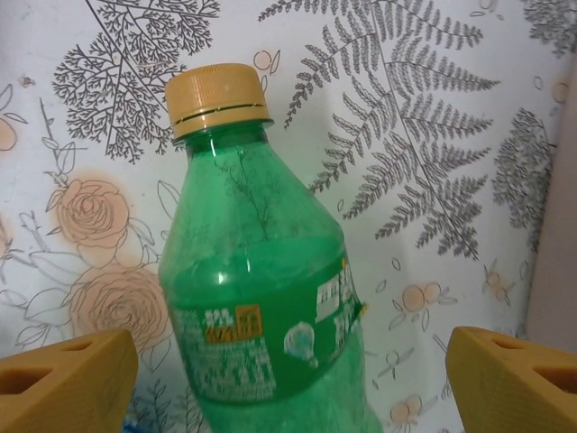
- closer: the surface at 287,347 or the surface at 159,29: The surface at 287,347.
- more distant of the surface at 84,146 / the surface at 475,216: The surface at 475,216.
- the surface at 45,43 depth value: 12.8 centimetres.
